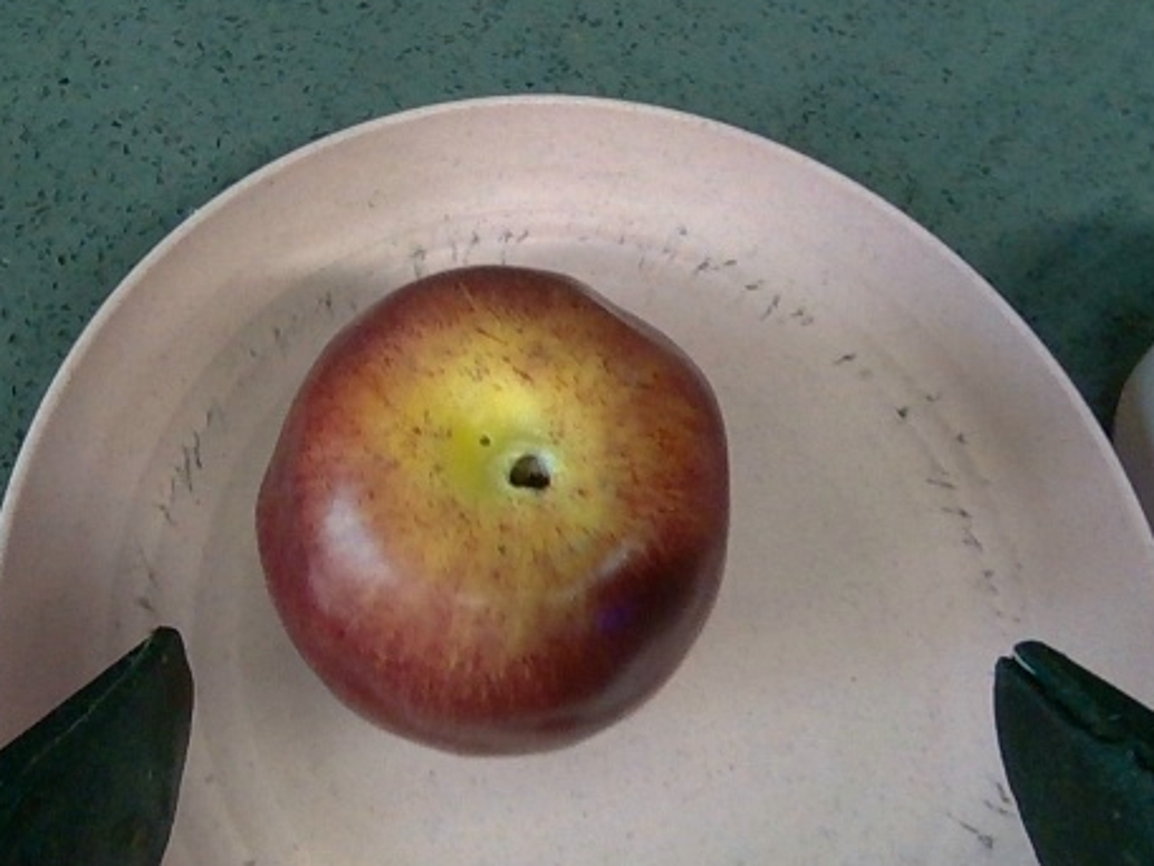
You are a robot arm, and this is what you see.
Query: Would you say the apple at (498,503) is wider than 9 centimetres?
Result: No.
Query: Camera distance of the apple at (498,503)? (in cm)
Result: 13.5 centimetres.
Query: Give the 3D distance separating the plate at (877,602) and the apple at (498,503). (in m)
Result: 0.115 metres.
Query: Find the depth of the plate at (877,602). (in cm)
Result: 21.3 centimetres.
